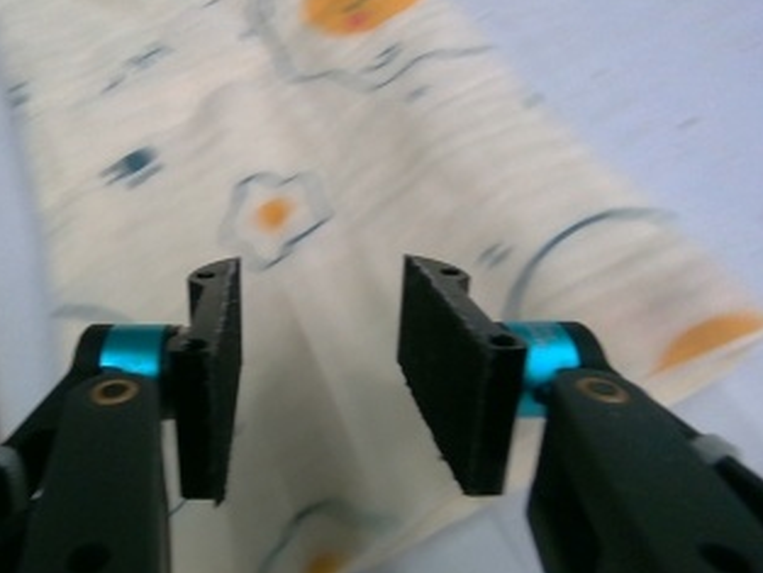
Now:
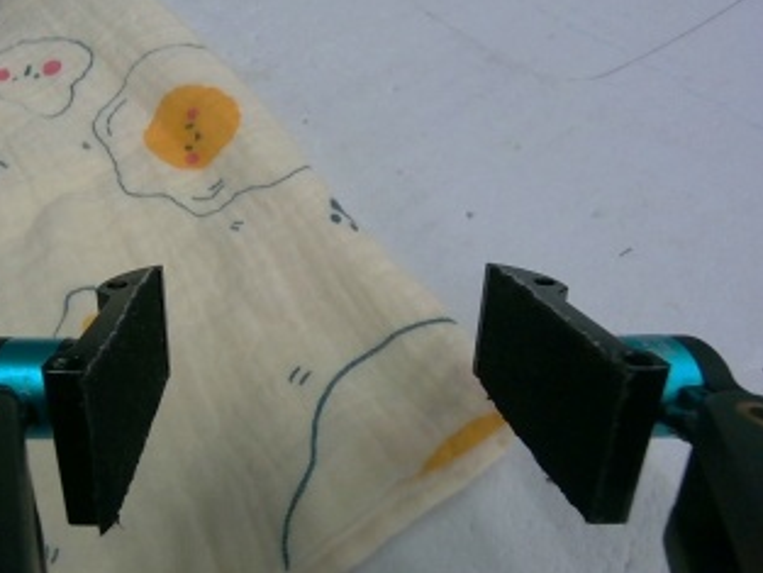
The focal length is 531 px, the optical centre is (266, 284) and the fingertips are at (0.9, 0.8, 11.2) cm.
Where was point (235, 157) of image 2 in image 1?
[416, 19]
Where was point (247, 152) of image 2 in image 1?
[431, 14]
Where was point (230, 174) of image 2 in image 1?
[409, 41]
